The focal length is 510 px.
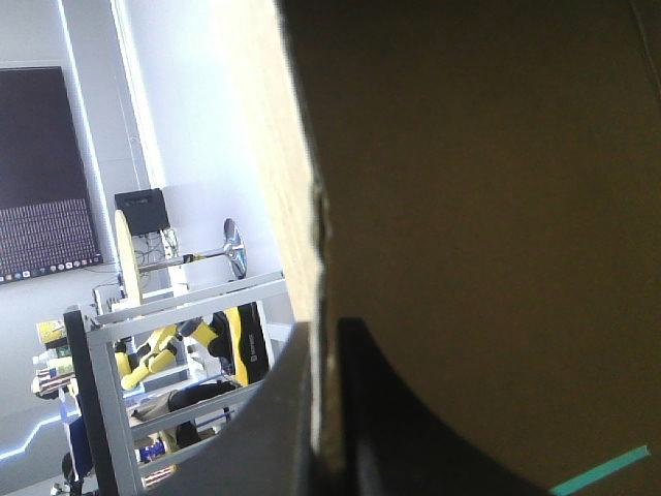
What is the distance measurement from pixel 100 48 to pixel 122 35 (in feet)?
0.886

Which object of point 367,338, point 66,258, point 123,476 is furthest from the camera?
point 66,258

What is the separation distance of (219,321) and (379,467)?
3.883 m

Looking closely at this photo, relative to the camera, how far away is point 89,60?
4.675 metres

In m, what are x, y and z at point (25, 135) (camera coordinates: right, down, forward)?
(-2.577, -0.744, 4.421)

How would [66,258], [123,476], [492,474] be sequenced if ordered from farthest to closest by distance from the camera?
[66,258]
[123,476]
[492,474]

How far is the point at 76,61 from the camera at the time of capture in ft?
15.161

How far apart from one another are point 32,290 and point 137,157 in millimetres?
1451

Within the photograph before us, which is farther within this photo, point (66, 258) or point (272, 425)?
point (66, 258)

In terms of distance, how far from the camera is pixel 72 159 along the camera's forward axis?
15.043 ft

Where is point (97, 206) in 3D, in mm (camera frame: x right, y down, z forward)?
(-2058, -148, 4629)

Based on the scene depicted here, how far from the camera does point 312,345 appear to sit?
0.101 m

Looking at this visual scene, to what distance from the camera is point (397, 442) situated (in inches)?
2.74

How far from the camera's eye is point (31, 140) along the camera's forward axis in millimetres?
4441

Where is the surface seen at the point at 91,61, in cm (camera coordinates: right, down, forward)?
(-213.0, -146.3, 467.9)

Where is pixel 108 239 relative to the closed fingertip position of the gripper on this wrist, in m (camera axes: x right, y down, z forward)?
(-1.963, 0.119, 4.519)

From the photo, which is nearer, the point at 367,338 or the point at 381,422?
the point at 381,422

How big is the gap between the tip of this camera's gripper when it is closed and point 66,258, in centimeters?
488.1

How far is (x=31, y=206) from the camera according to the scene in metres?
4.376

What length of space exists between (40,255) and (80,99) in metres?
1.434

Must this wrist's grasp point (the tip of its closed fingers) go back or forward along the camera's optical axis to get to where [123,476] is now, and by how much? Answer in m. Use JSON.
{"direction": "forward", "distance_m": 1.228}

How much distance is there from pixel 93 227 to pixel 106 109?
109.6 cm

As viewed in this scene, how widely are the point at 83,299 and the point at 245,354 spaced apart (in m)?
1.726

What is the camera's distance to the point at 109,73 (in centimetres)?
475.0

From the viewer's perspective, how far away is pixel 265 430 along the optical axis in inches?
2.89
